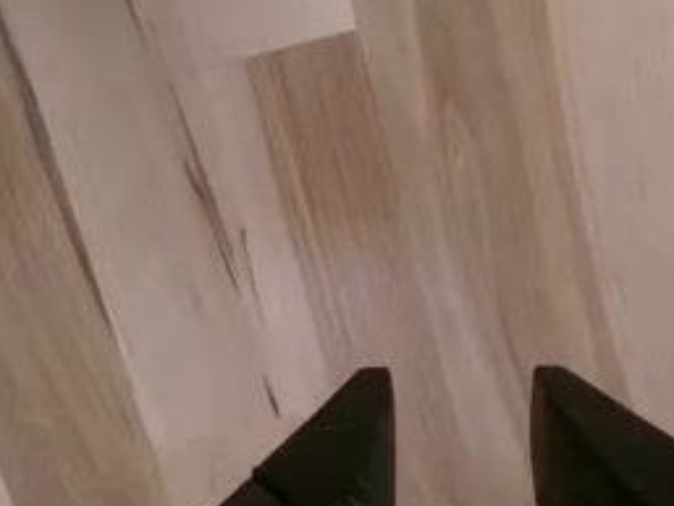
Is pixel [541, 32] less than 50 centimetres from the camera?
Yes.
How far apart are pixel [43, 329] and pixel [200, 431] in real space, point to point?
The straight-line distance between pixel [43, 329] and pixel [200, 431] is 5.3 centimetres.
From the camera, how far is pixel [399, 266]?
From the look of it, pixel [399, 266] is 24.2 centimetres from the camera.
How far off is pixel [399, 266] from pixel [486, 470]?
The 3D distance between pixel [486, 470] and pixel [399, 266] comes to 6.8 centimetres.
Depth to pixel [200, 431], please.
From the lens, pixel [200, 431] is about 25.0 centimetres away.
